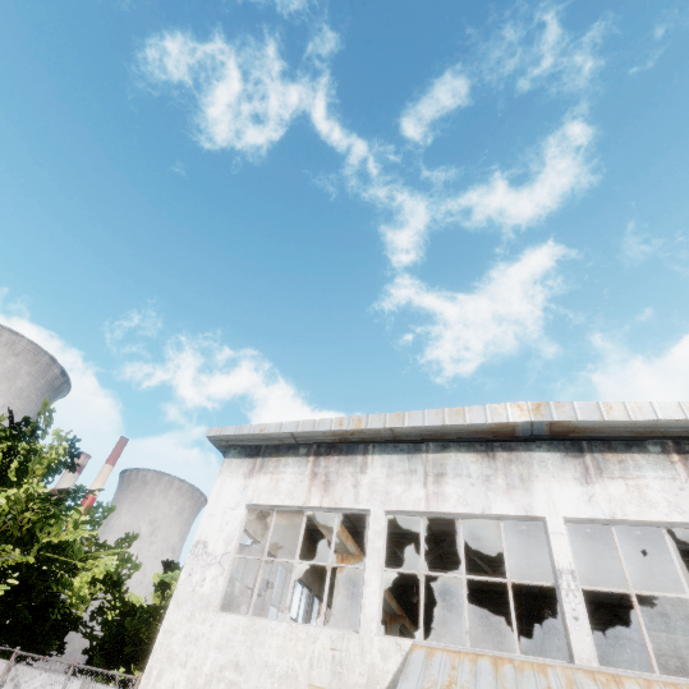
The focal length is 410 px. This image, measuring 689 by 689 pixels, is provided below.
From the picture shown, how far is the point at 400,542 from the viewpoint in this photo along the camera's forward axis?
1815 centimetres

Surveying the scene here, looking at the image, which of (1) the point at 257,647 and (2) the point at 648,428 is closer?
(1) the point at 257,647

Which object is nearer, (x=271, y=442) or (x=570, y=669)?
(x=570, y=669)

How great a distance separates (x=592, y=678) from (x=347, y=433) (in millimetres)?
7020

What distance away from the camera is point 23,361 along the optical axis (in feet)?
230

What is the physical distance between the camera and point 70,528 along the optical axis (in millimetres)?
15522

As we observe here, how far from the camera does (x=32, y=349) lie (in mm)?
71130

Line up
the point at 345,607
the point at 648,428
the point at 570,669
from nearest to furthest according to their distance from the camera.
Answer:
the point at 570,669 → the point at 648,428 → the point at 345,607

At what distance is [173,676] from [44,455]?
636 cm

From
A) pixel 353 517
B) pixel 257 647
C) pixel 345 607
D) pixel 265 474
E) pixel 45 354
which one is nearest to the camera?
pixel 257 647

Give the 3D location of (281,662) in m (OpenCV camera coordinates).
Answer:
(-1.38, 6.88, 9.22)

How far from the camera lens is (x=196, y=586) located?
10839 millimetres

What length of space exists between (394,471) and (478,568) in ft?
36.4

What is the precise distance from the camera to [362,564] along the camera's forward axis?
14.6m

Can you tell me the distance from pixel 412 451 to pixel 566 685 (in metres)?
5.46

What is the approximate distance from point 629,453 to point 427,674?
6.71 metres

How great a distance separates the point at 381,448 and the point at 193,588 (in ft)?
20.0

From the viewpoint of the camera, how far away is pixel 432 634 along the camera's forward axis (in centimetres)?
3047

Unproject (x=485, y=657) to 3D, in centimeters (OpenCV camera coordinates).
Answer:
(264, 593, 822)

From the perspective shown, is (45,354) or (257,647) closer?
(257,647)

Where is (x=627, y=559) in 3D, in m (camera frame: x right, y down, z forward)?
(10.32, 7.88, 15.91)

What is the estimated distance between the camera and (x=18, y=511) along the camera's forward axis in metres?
10.5

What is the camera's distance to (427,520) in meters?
16.1
